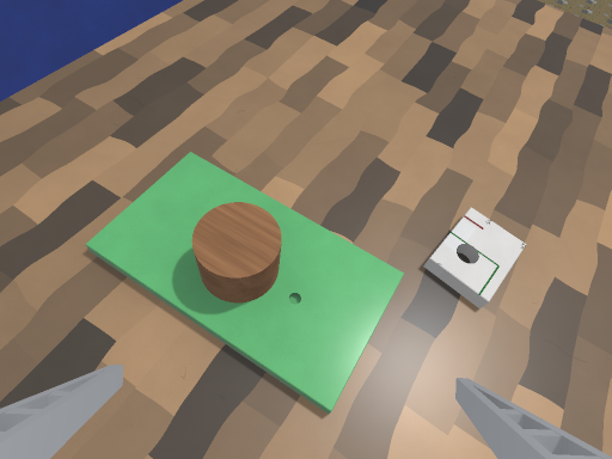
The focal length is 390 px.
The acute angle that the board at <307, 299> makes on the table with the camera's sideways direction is 32°.
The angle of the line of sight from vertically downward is 33°.
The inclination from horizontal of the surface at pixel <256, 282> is 90°.
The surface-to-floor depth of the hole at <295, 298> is 0.5 cm.
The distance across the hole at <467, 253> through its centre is 1.6 cm.
